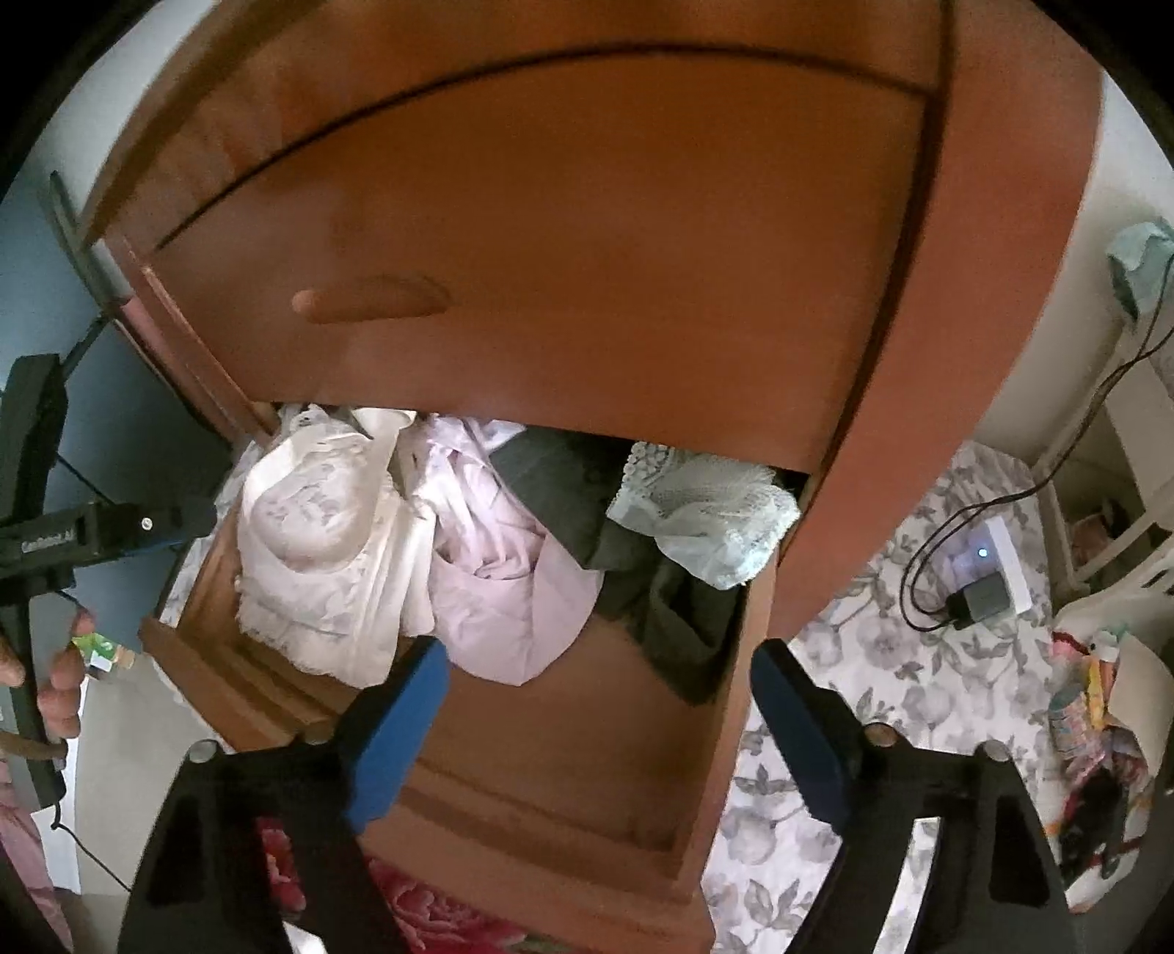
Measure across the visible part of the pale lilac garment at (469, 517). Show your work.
Physical size ~ 14.6 cm
Edges: (421, 429), (550, 662)
Apparent size = sqrt((550 - 421)**2 + (662 - 429)**2) = 266 px
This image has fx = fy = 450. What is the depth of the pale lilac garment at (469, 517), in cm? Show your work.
Distance from the camera = focal length * physical size / apparent size = 450 * 14.6 / 266 = 24.7 cm
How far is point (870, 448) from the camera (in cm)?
13.8
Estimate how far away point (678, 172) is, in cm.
8.6
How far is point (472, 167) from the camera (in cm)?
9.6
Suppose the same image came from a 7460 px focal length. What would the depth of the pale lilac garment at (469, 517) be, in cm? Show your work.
Distance from the camera = focal length * physical size / apparent size = 7460 * 14.6 / 266 = 409.5 cm
